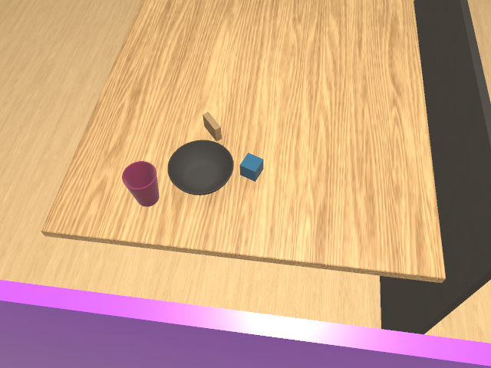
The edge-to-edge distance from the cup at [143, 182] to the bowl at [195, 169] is 3cm.
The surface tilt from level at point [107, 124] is 0°.
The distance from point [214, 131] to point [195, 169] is 11cm.
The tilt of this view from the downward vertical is 33°.
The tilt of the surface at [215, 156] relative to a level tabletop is 48°.
